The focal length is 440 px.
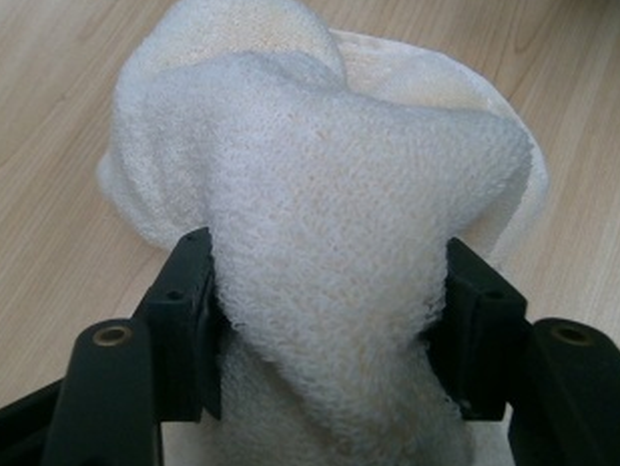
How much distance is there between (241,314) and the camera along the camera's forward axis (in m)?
0.082

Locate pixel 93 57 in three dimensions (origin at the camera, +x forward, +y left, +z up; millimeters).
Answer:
(232, 121, 98)

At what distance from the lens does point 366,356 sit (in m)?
0.079

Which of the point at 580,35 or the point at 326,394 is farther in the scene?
the point at 580,35

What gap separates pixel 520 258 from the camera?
223 mm

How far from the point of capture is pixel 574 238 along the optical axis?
22.7 cm

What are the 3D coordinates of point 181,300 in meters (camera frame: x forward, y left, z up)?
(0.072, 0.022, -0.011)

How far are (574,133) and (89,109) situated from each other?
0.845 ft

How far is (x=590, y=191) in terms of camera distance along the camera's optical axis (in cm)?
23.3

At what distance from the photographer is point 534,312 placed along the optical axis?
0.711 ft

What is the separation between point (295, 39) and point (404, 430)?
0.457 feet

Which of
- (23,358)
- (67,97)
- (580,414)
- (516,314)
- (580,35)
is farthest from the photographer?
(580,35)

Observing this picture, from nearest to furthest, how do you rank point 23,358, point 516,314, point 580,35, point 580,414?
point 580,414, point 516,314, point 23,358, point 580,35

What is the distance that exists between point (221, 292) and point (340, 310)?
23mm

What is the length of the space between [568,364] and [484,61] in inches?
8.84

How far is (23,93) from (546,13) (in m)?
0.294

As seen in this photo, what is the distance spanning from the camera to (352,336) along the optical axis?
0.079 m

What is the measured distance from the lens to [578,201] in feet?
0.759

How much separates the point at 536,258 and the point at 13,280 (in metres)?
0.259

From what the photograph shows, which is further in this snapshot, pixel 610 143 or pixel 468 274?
pixel 610 143

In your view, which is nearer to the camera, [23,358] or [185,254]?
[185,254]

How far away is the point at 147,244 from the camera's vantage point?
8.32 inches

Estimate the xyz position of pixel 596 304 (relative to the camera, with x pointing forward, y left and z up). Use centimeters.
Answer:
(22.0, -13.6, -3.4)
